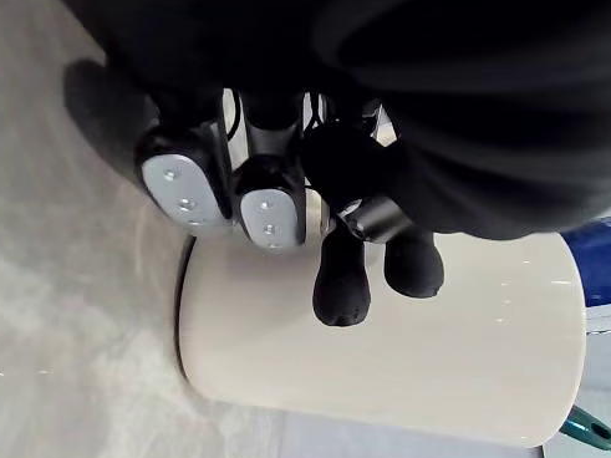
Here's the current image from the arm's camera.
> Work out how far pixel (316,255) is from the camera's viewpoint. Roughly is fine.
Its depth is about 13 cm.
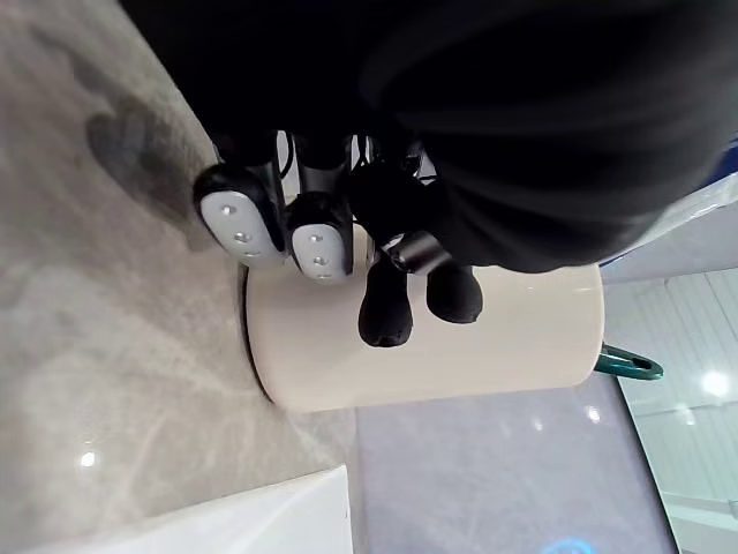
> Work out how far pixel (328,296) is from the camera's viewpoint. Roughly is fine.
Its depth is about 14 cm.
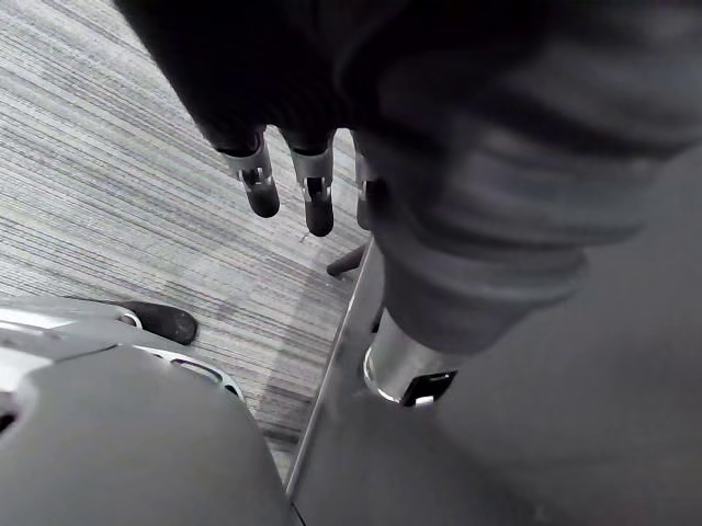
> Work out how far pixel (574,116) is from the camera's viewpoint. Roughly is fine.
Its depth is about 5 cm.
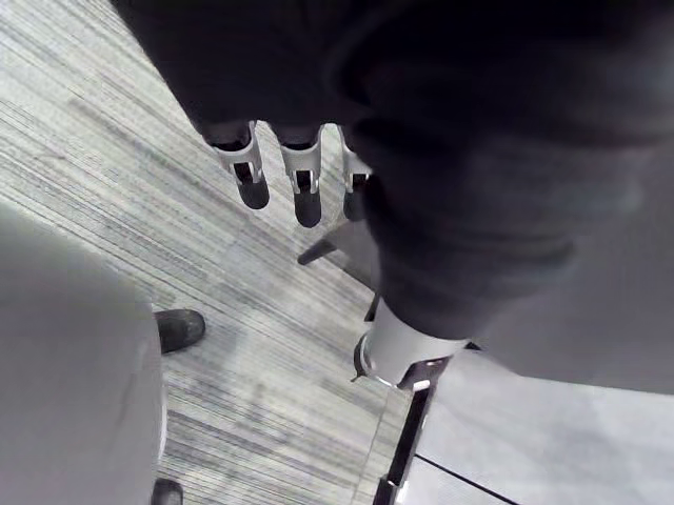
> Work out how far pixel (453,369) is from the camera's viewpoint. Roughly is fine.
Its depth is about 77 cm.
